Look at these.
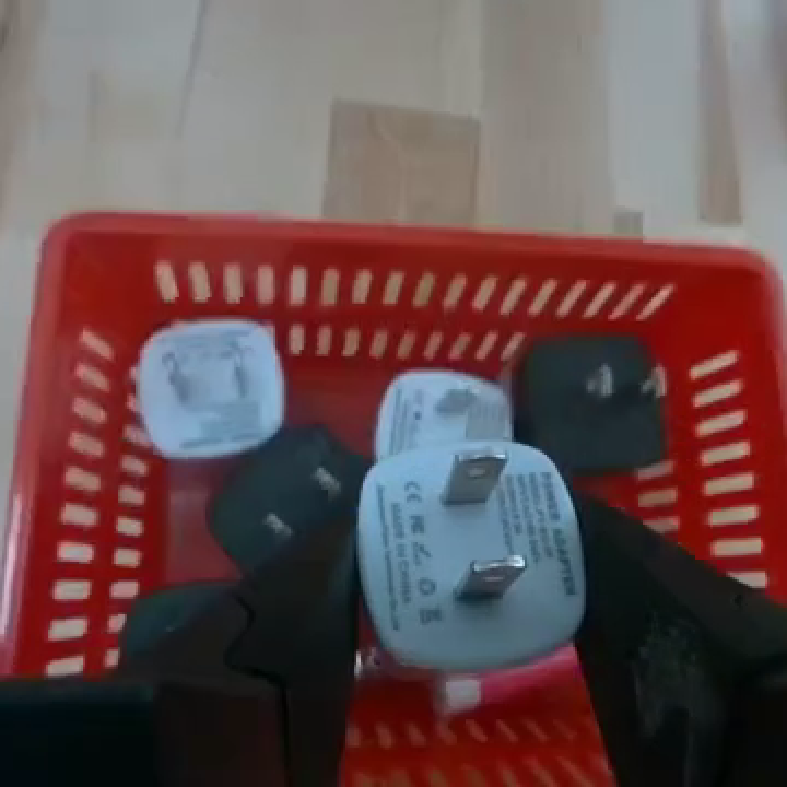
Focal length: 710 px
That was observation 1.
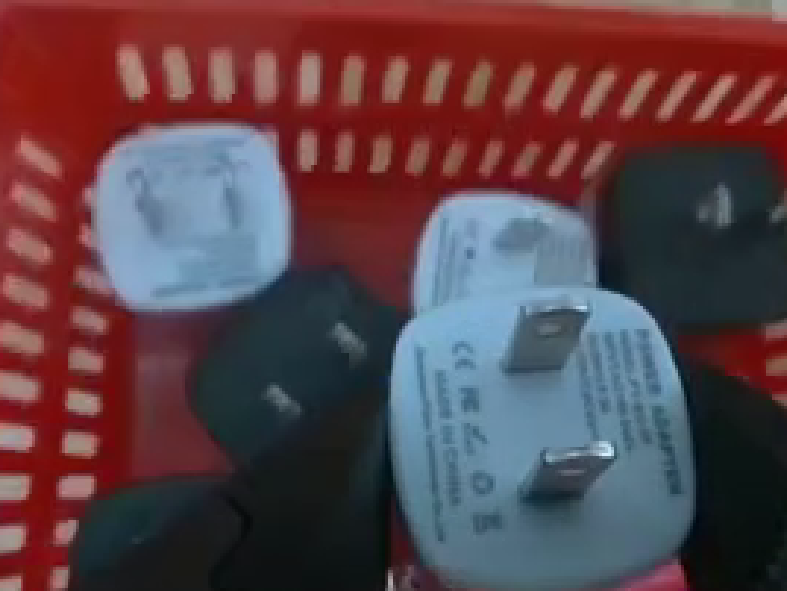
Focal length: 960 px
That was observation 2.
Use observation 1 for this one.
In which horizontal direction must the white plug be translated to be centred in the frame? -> right
